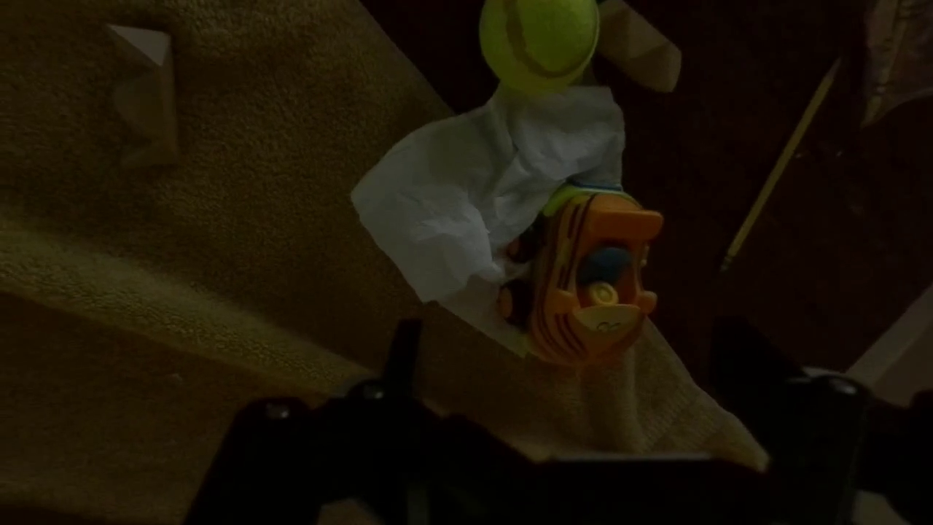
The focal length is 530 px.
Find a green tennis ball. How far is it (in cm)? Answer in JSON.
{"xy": [539, 33], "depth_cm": 26.1}
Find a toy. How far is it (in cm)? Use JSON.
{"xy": [581, 307], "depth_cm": 31.7}
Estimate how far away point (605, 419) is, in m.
0.417
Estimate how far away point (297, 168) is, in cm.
29.7
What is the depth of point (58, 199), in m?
0.267
